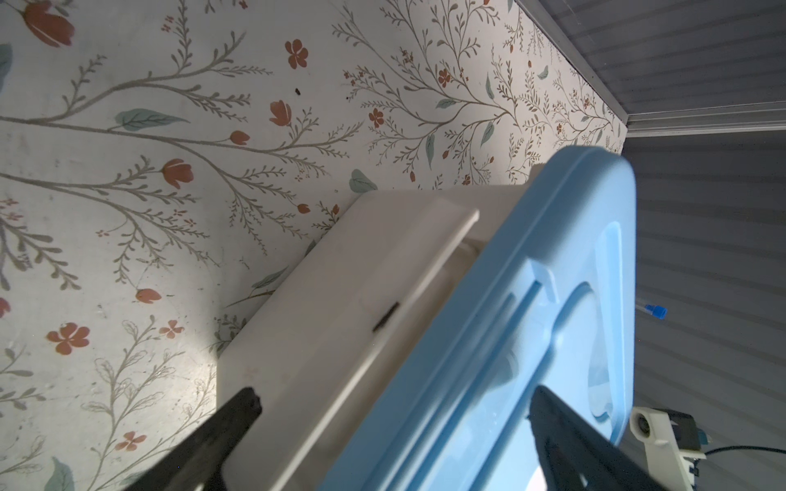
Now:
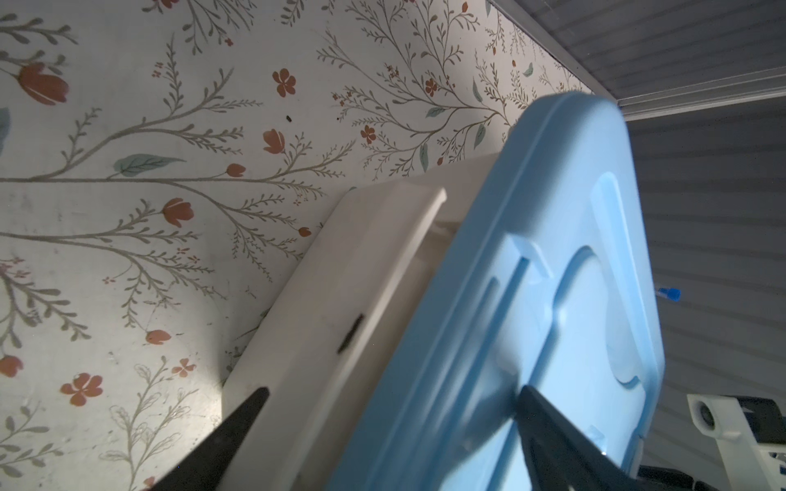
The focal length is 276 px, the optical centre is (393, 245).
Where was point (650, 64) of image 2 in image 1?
[665, 81]
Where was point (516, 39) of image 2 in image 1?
[534, 39]
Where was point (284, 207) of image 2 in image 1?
[285, 181]
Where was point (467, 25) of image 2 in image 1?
[487, 19]
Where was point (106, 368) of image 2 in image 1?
[94, 320]
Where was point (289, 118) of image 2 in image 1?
[298, 91]
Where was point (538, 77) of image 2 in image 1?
[552, 81]
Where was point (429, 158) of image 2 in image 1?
[435, 150]
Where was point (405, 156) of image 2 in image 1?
[411, 145]
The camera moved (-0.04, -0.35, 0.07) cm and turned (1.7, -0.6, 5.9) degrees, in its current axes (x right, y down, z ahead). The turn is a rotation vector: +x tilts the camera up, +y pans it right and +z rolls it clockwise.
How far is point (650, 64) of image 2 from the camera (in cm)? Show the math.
Match in image 1: (665, 81)
Lens distortion: small, but non-square pixels can throw off triangulation
Depth by eye ≈ 49.1 cm
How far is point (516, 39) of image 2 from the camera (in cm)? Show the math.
Match in image 1: (534, 39)
Lens distortion: small, but non-square pixels can throw off triangulation
Depth by eye ≈ 35.1 cm
